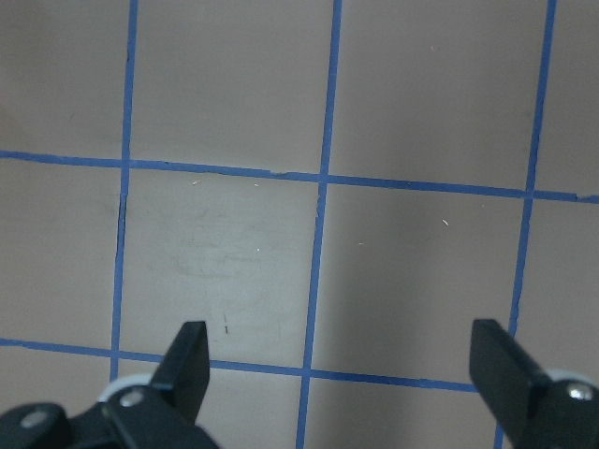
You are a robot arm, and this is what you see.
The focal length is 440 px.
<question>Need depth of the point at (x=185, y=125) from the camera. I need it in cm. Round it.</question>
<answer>52 centimeters</answer>
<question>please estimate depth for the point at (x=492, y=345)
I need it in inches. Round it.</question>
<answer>5 inches</answer>
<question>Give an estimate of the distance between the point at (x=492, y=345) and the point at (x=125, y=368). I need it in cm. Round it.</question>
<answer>52 centimeters</answer>
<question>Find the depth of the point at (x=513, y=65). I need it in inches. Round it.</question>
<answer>20 inches</answer>
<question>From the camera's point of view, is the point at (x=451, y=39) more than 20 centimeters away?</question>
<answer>Yep</answer>
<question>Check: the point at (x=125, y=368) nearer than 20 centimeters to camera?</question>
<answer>Nope</answer>
